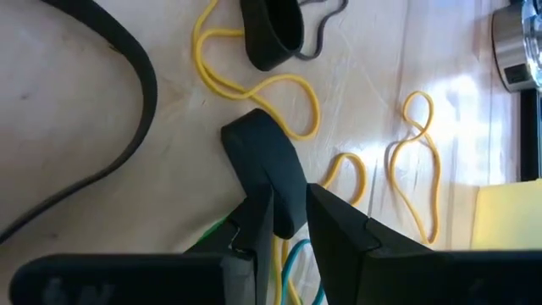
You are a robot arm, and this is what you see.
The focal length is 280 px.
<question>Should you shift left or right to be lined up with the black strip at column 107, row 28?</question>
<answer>The black strip at column 107, row 28? left.</answer>
